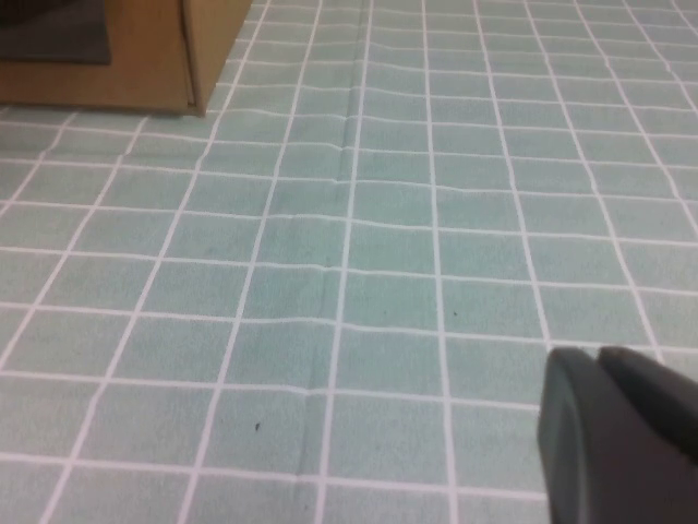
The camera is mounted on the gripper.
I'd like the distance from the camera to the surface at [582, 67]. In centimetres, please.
approx. 52.4cm

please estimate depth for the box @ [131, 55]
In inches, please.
approx. 16.3in

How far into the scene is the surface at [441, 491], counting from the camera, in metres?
approx. 0.242m

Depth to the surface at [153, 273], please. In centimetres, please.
approx. 32.9cm

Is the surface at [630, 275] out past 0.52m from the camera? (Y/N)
N

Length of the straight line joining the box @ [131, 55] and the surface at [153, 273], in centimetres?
approx. 16.5cm

